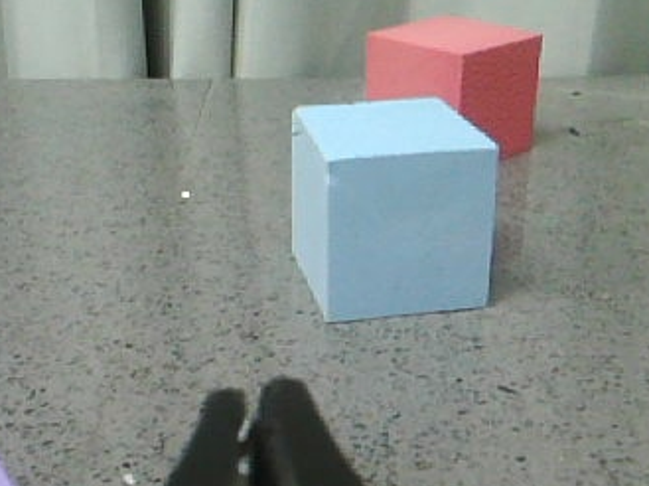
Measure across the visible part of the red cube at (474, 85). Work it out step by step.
Real size ≈ 8.6 cm
Endpoints: (366, 65), (537, 97)
Apparent size = sqrt((537 - 366)^2 + (97 - 65)^2) = 174 px
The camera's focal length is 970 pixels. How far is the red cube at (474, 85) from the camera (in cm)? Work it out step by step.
Distance from the camera = focal length * real size / apparent size = 970 * 8.6 / 174 = 47.9 cm
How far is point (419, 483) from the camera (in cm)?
25.8
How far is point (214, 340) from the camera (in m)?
0.329
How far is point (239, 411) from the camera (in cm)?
10.4
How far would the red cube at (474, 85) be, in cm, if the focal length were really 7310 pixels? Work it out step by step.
Distance from the camera = focal length * real size / apparent size = 7310 * 8.6 / 174 = 361.3 cm
